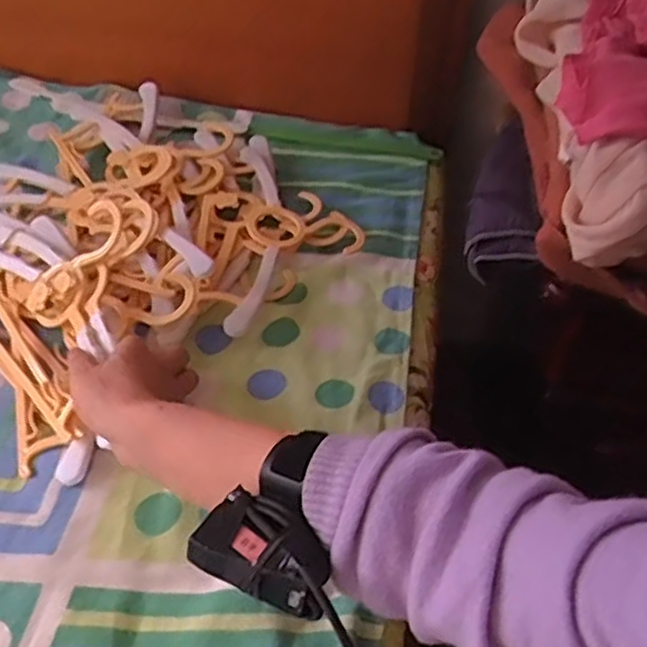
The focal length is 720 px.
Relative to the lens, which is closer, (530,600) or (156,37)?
(530,600)

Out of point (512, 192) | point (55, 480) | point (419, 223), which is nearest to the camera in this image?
point (55, 480)

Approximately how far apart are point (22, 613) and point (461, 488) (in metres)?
0.31

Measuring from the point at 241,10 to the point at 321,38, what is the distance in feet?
0.31

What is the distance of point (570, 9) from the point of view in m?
0.55

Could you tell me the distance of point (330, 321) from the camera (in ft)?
2.19

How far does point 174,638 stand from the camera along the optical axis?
1.518 feet

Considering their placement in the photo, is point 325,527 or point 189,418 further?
point 189,418

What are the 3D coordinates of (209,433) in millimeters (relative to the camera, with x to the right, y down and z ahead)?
(-67, 67, 435)

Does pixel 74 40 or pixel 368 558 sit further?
pixel 74 40

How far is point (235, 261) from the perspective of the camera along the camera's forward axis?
72.1cm

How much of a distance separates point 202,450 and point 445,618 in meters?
0.18

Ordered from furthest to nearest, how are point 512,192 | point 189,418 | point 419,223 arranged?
point 419,223 → point 512,192 → point 189,418

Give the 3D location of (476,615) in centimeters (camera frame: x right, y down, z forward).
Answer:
(7.1, 13.5, 31.7)

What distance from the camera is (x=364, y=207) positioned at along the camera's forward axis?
0.79 m

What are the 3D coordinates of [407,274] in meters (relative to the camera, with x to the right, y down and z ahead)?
(0.084, -0.047, 0.714)

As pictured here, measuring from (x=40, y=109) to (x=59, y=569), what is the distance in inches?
23.42

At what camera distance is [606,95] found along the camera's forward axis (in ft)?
1.45

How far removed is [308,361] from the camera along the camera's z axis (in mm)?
633

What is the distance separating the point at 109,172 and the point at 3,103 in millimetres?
200

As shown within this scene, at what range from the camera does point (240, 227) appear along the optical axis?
28.87 inches

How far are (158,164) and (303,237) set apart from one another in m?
0.17

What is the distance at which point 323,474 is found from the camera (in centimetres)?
38.0
